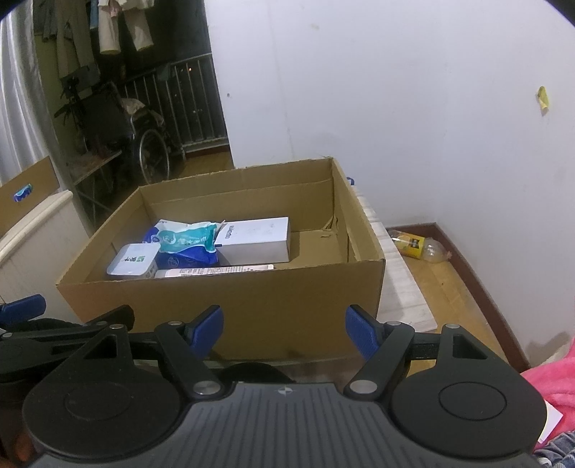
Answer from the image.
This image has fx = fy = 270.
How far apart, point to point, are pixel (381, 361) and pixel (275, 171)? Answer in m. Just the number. 0.32
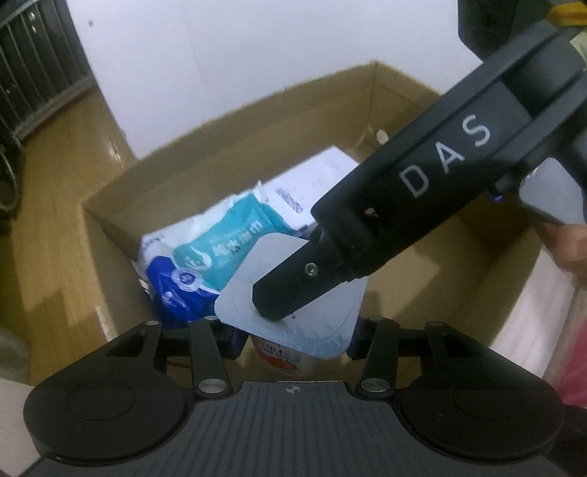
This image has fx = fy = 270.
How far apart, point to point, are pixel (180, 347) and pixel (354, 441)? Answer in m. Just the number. 0.07
